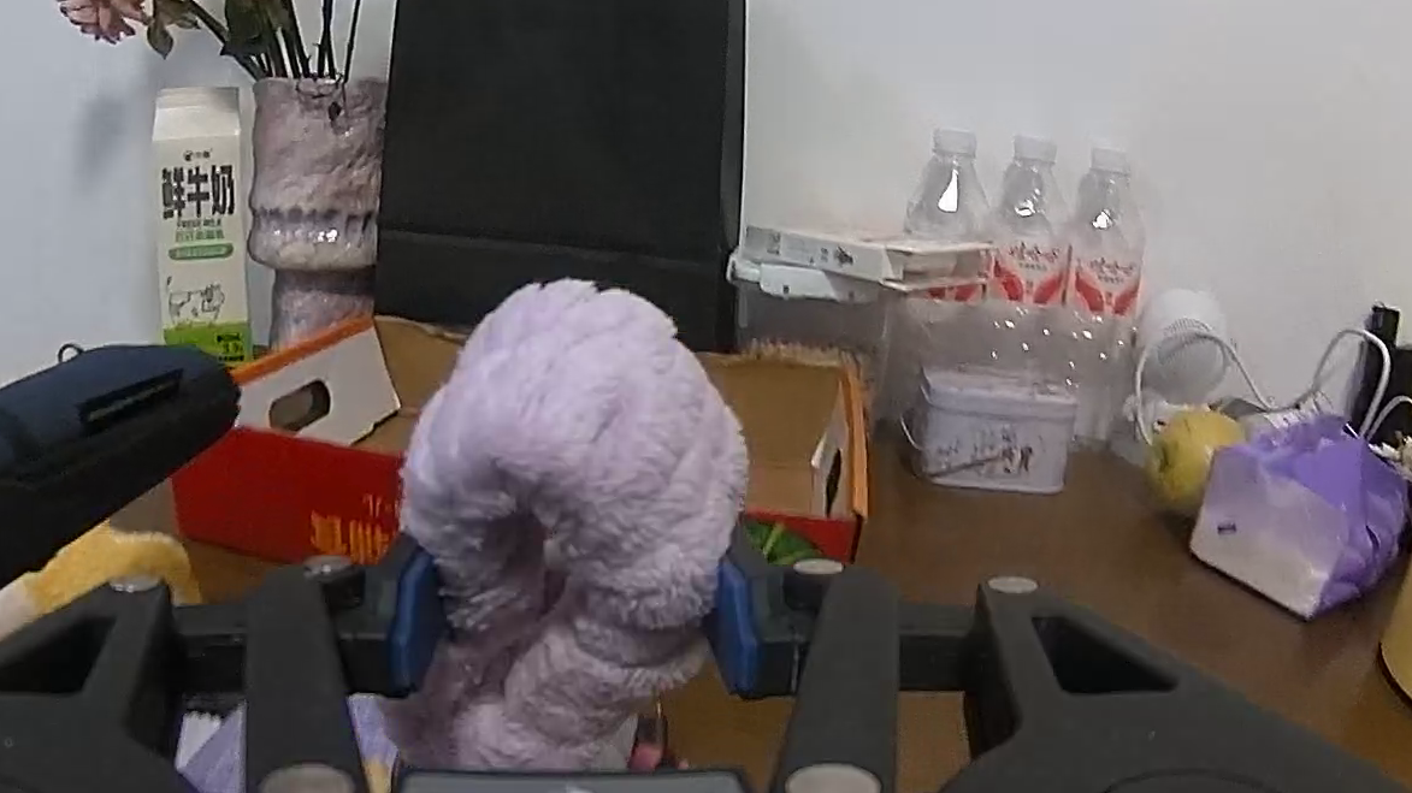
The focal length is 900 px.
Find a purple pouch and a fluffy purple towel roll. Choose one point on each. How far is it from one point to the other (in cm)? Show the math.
Purple pouch: at (1304, 514), depth ~ 34.3 cm
Fluffy purple towel roll: at (574, 471), depth ~ 10.8 cm
Difference across the image ~ 39.0 cm
Depth difference = 34.3 - 10.8 = 23.5 cm
Straight-line distance = sqrt(difference across the image**2 + depth difference**2) = sqrt(39.0**2 + 23.5**2) = 45.5 cm
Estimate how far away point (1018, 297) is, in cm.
57.7
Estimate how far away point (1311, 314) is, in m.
0.55
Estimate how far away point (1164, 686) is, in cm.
6.4
